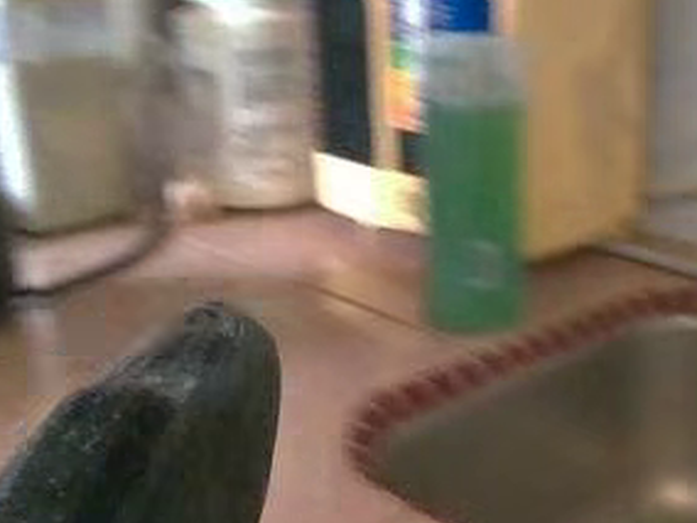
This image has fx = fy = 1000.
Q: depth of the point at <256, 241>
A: roughly 78.4 cm
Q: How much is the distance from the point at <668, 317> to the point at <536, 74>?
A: roughly 17.6 cm
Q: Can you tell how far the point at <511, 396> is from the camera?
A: roughly 54.5 cm
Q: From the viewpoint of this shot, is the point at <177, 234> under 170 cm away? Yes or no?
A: yes
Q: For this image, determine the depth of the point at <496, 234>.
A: roughly 56.0 cm
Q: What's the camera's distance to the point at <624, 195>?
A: roughly 70.0 cm
